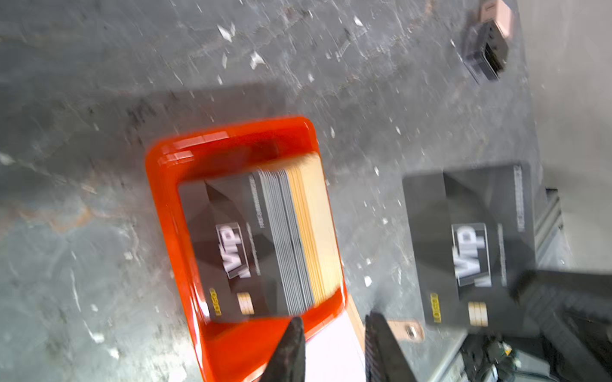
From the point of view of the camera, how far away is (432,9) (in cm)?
30.9

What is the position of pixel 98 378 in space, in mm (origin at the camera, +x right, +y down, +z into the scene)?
(-108, 92, 174)

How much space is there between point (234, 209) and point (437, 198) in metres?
0.110

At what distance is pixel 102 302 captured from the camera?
0.563 ft

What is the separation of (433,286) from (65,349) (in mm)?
189

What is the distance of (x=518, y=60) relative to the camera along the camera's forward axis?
43.4cm

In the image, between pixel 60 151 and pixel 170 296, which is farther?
pixel 170 296

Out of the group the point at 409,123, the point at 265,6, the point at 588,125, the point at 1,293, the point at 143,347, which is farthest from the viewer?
the point at 588,125

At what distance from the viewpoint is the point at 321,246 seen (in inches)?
7.48

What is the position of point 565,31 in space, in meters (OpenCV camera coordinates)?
(0.449, -0.257, 0.433)

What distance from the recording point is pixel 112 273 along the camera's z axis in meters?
0.173

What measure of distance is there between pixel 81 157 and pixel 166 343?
0.110 m

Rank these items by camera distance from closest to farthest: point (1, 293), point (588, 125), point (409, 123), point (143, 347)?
1. point (1, 293)
2. point (143, 347)
3. point (409, 123)
4. point (588, 125)

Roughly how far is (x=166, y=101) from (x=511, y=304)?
0.213 metres

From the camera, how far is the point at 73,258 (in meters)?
0.164

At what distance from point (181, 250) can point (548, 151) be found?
0.671 metres

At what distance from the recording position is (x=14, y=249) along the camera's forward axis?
15.4 centimetres

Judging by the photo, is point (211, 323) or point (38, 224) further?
point (211, 323)

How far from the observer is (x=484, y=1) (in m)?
0.370

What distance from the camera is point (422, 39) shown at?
11.88 inches

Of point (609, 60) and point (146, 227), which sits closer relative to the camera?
point (146, 227)

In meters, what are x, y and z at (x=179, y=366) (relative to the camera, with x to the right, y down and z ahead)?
(-0.074, 0.099, 0.193)

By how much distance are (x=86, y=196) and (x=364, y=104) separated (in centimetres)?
21.0
